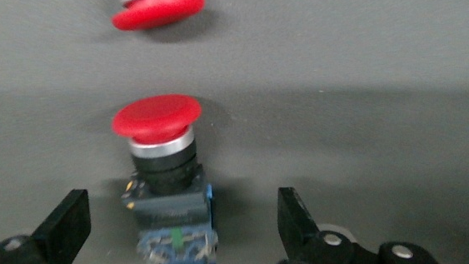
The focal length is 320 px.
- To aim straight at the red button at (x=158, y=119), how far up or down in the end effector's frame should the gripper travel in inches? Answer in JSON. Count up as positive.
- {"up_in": 2.0}
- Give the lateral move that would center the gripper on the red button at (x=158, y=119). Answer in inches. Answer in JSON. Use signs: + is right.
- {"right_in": -0.3}
